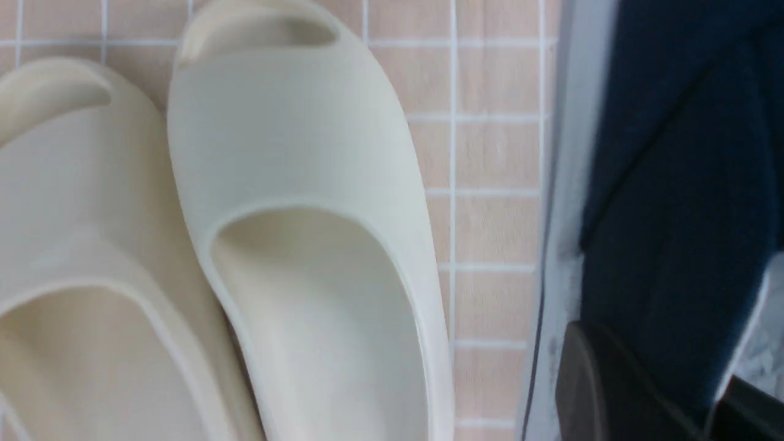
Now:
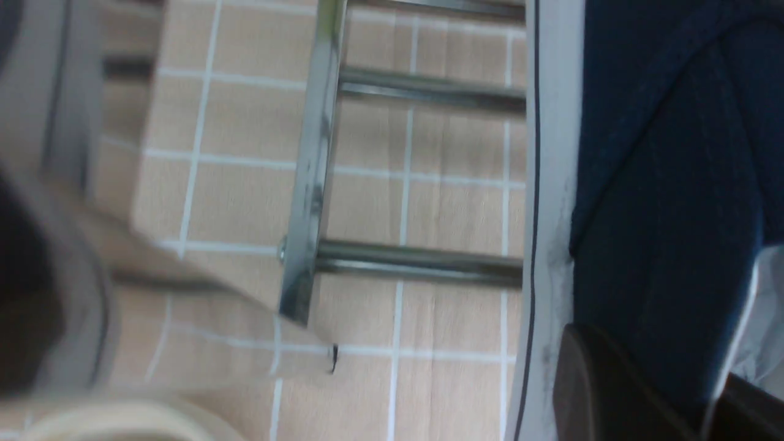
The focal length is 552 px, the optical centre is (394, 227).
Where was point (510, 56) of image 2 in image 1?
out of view
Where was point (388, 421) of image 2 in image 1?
[449, 36]
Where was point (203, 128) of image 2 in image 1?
out of view
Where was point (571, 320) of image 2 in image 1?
on the gripper
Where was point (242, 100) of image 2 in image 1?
out of view
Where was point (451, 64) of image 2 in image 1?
out of view
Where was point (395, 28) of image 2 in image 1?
out of view
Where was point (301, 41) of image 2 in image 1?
out of view
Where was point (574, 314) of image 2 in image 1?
on the gripper
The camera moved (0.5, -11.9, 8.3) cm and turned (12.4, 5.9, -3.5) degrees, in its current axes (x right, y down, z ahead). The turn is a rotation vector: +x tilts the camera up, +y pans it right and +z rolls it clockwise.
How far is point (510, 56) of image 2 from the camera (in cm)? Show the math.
In image 1: out of view, so can't triangulate
Depth ~ 28.7 cm
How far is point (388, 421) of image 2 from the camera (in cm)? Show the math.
In image 1: (449, 36)
Lens distortion: small
Without the rotation = (449, 36) rotated by (-12.4, -5.9, 3.5) degrees = (398, 165)
Shift in y = 165 - 421 = -256 px
Pixels from centre = 165 - 227 = -62 px
Depth = (focal length * move down - pixels from centre * move ahead) / shift = (552 * (-11.9) - (-62) * 8.3) / (-256) = (-6568.8 - (-514.6)) / (-256) = -6054.2 / (-256) = 23.6 cm
